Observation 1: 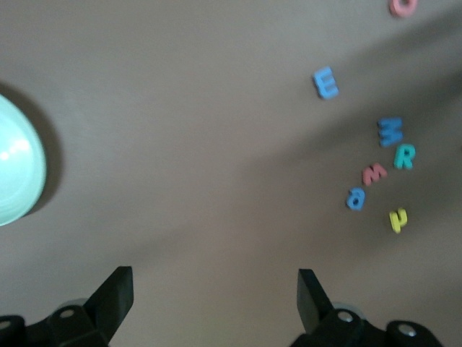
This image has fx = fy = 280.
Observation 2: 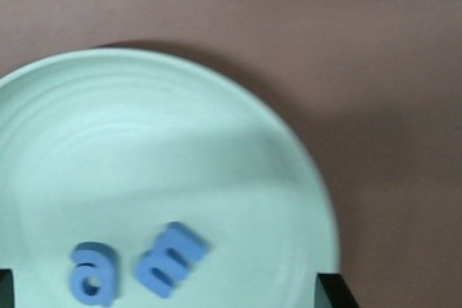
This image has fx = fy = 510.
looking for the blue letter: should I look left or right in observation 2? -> Left
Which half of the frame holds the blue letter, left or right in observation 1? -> Right
